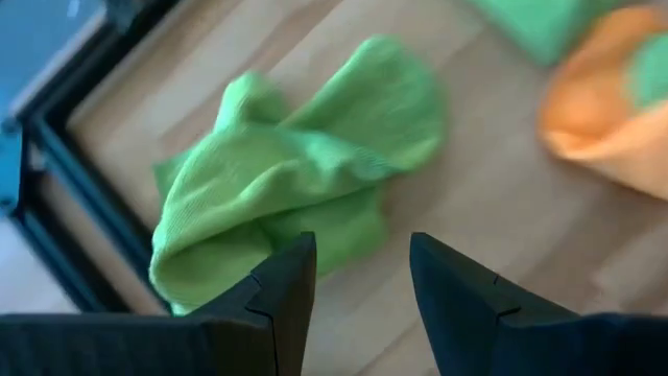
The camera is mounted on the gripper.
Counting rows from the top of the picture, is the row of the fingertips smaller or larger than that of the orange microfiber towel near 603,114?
The row number is larger for the fingertips.

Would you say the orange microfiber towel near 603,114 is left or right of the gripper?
Right for the orange microfiber towel near 603,114.

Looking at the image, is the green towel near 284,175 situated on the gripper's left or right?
Left for the green towel near 284,175.

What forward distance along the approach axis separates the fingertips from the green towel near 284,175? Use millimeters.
Roughly 107 millimeters.

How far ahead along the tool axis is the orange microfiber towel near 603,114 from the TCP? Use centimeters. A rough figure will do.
Estimated 13 centimeters.

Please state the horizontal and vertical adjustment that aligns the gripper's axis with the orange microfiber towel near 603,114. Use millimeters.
It's 170 millimeters to the right and 27 millimeters up.

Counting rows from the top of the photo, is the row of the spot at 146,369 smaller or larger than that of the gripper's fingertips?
The row number is larger for the spot at 146,369.

